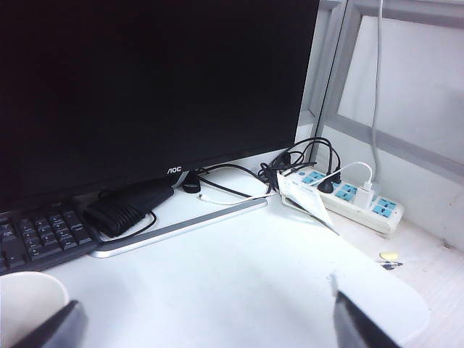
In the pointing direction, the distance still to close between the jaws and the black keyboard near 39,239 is 28.4 centimeters.
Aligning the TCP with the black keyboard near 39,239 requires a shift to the left.
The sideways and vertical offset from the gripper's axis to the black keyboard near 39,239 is 26.4 centimeters left and 21.6 centimeters down.
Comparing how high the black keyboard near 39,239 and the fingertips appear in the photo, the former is higher.
